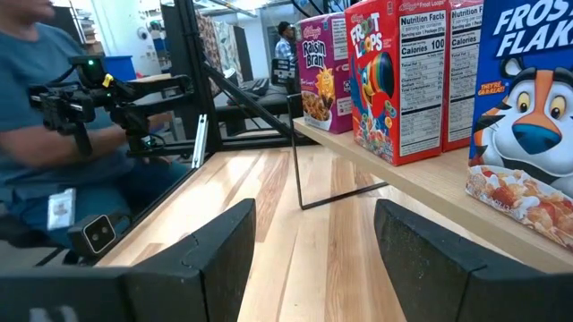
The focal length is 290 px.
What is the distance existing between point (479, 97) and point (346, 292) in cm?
21.4

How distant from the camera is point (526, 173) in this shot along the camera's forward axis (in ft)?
0.45

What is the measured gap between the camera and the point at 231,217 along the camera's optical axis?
86mm

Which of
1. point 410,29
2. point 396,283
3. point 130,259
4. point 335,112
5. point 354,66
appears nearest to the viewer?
point 396,283

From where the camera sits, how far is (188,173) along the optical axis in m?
0.69

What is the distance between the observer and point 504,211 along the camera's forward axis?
0.500 feet

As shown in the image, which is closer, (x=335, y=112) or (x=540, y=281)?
(x=540, y=281)

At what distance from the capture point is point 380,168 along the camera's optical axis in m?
0.24

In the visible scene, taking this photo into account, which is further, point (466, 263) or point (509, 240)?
point (509, 240)

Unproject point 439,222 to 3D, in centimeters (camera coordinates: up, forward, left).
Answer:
(-7.6, 36.4, -19.2)

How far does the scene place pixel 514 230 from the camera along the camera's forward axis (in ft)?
0.47

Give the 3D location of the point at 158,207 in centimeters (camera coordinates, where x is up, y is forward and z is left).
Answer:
(-8.4, 53.3, 23.9)

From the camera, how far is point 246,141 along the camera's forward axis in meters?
0.84

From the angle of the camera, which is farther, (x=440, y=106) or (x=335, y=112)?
(x=335, y=112)

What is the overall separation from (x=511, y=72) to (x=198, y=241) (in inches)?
6.27

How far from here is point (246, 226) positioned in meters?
0.09

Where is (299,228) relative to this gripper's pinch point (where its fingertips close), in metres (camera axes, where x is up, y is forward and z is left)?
(-0.073, 0.291, -0.005)

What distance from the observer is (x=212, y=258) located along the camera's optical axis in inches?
2.46

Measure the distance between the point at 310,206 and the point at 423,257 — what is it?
0.38 m

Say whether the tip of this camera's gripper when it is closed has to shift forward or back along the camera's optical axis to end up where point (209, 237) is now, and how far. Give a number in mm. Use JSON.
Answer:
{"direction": "back", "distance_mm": 37}

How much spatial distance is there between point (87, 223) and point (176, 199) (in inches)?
6.49

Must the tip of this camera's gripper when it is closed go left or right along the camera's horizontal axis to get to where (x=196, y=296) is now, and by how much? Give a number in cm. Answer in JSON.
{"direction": "left", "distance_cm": 2.8}

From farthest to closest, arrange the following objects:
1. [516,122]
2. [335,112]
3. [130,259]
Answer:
1. [130,259]
2. [335,112]
3. [516,122]

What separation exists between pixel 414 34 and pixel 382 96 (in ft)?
0.15

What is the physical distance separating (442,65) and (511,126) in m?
0.09

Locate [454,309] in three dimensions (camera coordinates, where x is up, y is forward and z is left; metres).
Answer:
(-0.032, 0.062, -0.036)

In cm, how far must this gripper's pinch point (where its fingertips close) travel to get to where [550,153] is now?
10.9
